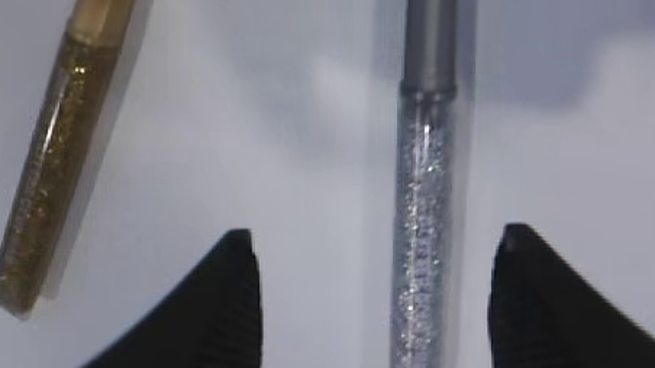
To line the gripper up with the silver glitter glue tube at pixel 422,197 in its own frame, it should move 1.4 cm right and 2.1 cm down.
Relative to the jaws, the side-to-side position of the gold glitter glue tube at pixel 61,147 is 8.4 cm left.
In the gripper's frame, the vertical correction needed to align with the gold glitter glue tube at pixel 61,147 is 2.1 cm down.
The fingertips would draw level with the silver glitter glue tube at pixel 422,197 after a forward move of 4.7 cm.
